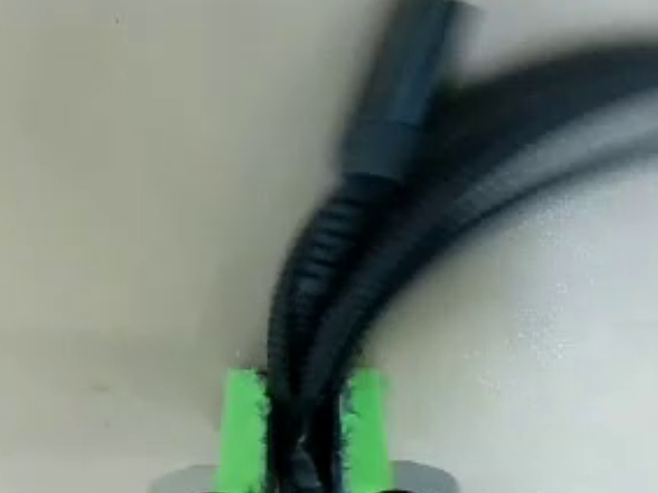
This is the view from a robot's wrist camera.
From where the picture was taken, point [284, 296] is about 6 in away.
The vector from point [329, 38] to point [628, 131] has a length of 2 in.
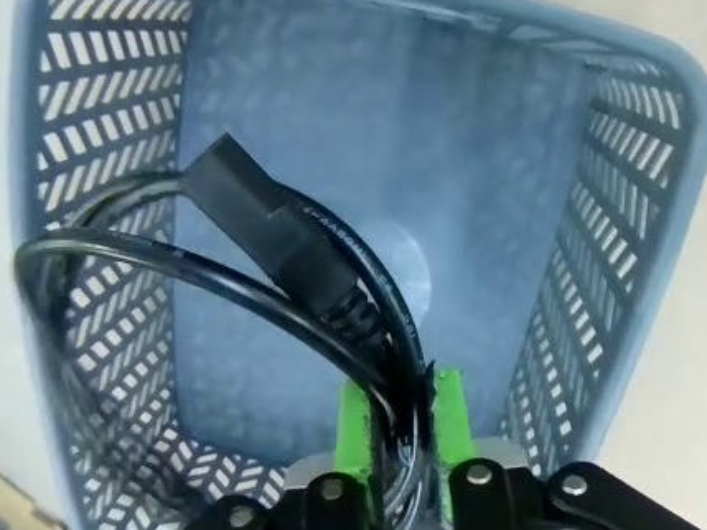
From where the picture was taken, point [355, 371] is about 5 in away.
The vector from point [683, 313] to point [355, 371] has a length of 9 in.
